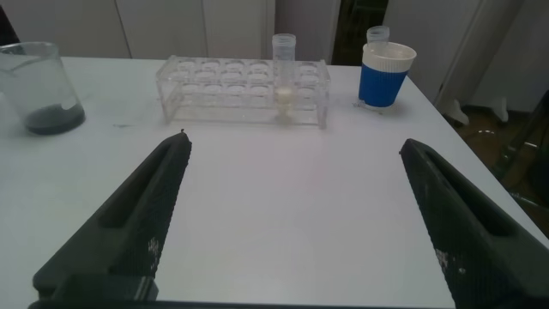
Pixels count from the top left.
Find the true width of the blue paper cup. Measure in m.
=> ~0.06 m
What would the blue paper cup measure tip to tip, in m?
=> ~0.10 m
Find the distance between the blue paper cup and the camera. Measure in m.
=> ~0.40 m
